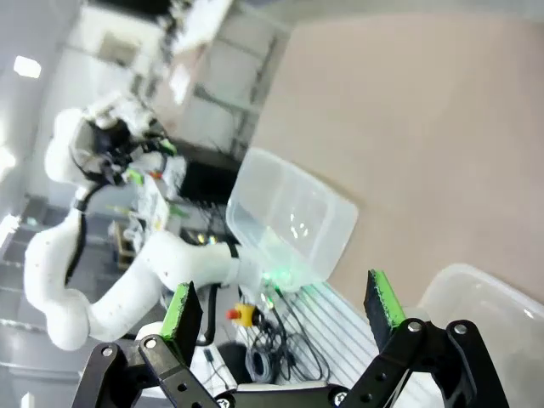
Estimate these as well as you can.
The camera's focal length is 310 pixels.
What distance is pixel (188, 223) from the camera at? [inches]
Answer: 100.2 inches.
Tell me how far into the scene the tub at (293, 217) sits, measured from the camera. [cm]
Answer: 71.9 centimetres.
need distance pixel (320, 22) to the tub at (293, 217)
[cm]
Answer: 55.8 centimetres.
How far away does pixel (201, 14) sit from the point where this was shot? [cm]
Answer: 202.8 centimetres.
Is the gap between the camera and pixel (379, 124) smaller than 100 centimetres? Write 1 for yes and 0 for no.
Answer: 1
